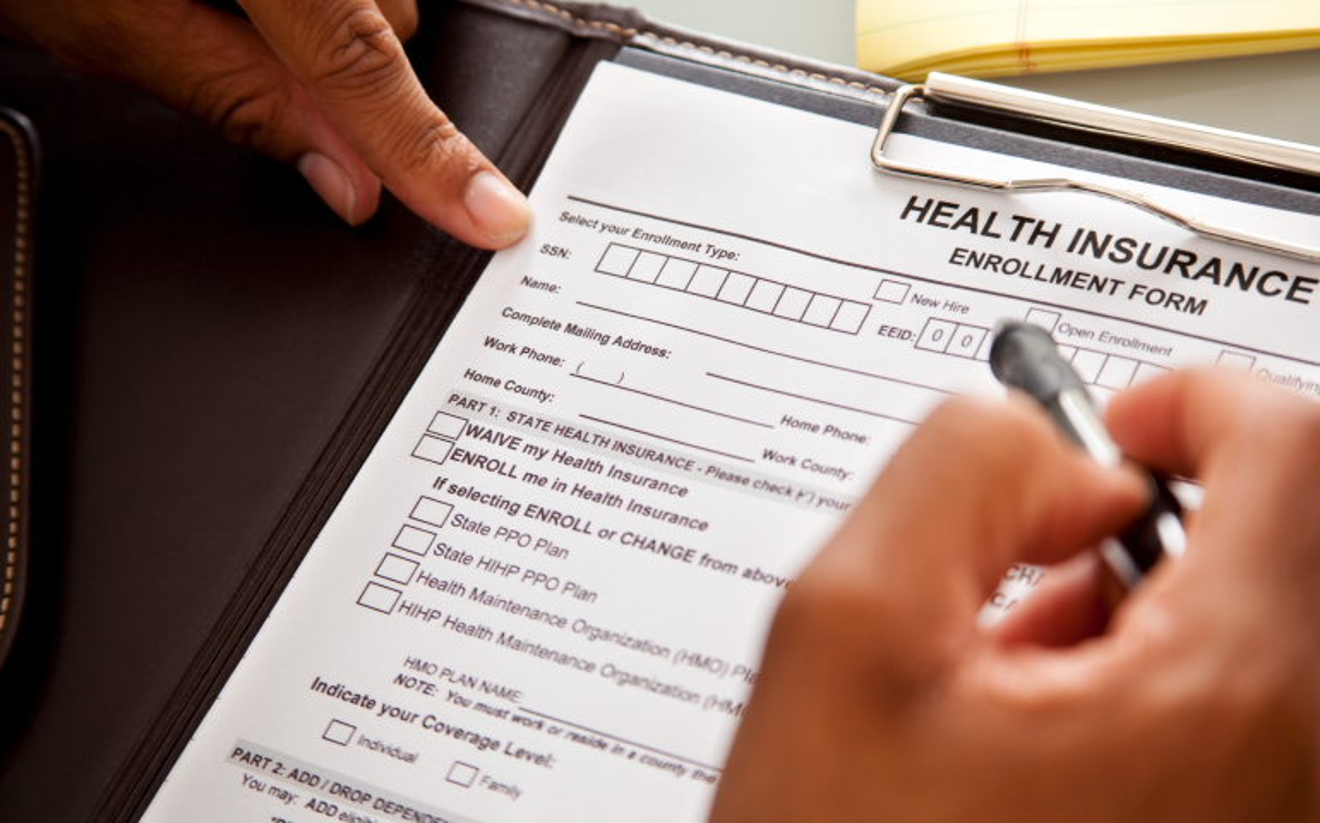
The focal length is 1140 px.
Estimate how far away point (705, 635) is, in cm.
29.4
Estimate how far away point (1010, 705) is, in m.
0.194
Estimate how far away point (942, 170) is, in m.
0.348
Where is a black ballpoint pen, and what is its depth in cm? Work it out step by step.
Pixel: (1087, 431)
Edge pixels: (1008, 321), (1163, 554)
Size in the image = √((1163 − 1008)² + (554 − 321)²) = 280 px
Actual size ≈ 6.0 cm
Depth = focal length × actual size / size in the image = 1140 × 6.0 / 280 = 24.4 cm
